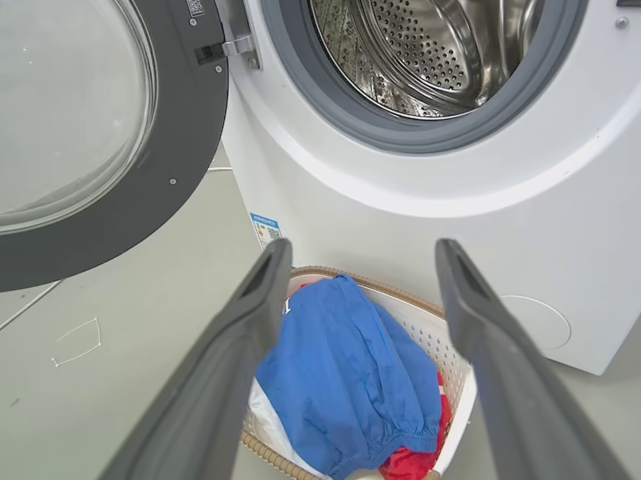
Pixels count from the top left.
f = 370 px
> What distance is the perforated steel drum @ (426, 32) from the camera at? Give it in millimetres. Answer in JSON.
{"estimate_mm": 676}
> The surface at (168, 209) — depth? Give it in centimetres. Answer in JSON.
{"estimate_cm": 50.8}
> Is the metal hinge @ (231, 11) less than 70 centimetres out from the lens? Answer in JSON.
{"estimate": true}
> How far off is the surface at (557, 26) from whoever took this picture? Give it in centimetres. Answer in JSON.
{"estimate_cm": 27.8}
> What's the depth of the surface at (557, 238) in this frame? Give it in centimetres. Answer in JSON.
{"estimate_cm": 37.2}
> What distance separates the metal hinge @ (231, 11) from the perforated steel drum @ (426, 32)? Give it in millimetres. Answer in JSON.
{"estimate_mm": 409}
